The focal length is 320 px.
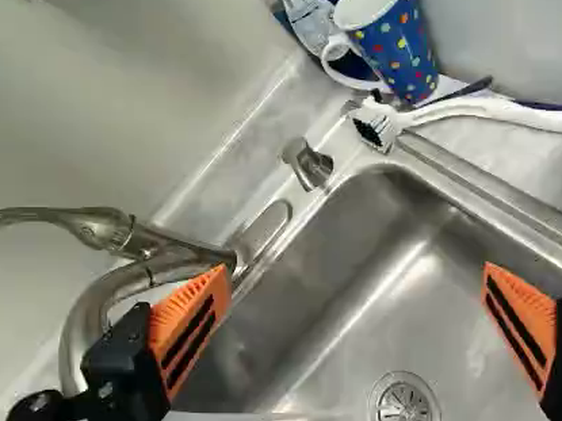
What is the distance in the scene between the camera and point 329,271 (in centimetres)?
51.1

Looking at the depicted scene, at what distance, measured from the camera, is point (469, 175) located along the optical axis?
317mm

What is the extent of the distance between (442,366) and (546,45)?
43.6cm

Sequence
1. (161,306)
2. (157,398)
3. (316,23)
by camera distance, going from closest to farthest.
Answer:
1. (157,398)
2. (161,306)
3. (316,23)

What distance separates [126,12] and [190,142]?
0.165 meters

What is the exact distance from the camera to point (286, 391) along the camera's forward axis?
0.577m

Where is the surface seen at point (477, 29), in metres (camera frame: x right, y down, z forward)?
(0.198, -0.186, 0.289)

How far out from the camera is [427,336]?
0.474 metres

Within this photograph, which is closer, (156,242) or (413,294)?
(156,242)

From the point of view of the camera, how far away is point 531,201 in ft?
0.872

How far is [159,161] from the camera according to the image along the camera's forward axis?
0.487 meters

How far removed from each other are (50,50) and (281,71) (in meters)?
0.253

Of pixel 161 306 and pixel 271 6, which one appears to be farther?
pixel 271 6

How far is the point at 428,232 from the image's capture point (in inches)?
19.56

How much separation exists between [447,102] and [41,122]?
0.452 meters

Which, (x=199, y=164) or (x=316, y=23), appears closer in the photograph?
(x=316, y=23)

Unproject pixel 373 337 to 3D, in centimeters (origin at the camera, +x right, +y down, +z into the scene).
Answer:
(15.3, 21.4, 52.7)

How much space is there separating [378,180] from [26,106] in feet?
1.317

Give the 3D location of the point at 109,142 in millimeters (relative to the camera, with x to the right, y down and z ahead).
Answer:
(-206, -84, 449)

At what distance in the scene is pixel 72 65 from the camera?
1.286 ft

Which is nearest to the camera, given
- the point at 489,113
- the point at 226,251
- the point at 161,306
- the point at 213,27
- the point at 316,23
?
the point at 161,306

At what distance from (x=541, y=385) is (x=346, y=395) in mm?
482

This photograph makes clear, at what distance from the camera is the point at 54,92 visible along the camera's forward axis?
0.400m
